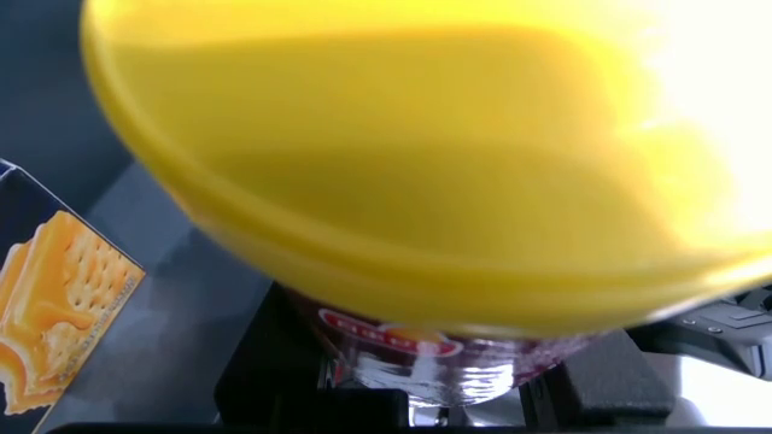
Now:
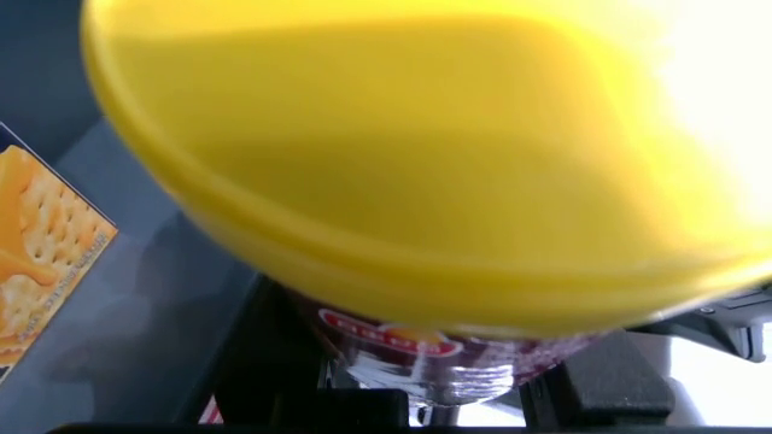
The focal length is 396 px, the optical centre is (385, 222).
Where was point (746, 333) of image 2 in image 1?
[757, 352]
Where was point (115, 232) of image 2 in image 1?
[142, 274]
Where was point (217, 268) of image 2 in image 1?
[237, 306]
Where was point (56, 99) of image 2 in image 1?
[88, 151]
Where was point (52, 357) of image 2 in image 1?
[89, 395]
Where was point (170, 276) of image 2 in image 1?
[194, 315]
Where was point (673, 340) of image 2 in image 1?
[683, 359]
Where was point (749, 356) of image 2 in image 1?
[762, 374]
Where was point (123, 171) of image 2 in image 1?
[149, 217]
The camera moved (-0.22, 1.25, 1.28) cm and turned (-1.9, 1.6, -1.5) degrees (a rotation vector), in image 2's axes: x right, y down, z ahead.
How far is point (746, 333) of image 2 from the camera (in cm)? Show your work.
Match in image 1: (757, 352)
Lens distortion: small
Corrected for the turn = (757, 352) rotated by (1.9, -1.6, 1.5) degrees = (730, 344)
Disparity in x = 730 − 746 = -16 px
Pixels from centre = 730 − 385 = 345 px
Depth = (focal length × move right − pixels from centre × move ahead) ÷ disparity = (396 × (-0.22) − 345 × 1.28) ÷ (-16) = (-87.12 − 441.6) ÷ (-16) = -528.72 ÷ (-16) = 33.0 cm
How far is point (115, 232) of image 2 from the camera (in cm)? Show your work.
Match in image 1: (142, 274)
Lens distortion: small
Corrected for the turn = (142, 274) rotated by (1.9, -1.6, 1.5) degrees = (126, 255)
Disparity in y = 255 − 232 = 23 px
Pixels from centre = 255 − 222 = 33 px
Depth = (focal length × move down − pixels from centre × move ahead) ÷ disparity = (396 × 1.25 − 33 × 1.28) ÷ 23 = (495 − 42.24) ÷ 23 = 452.76 ÷ 23 = 19.7 cm
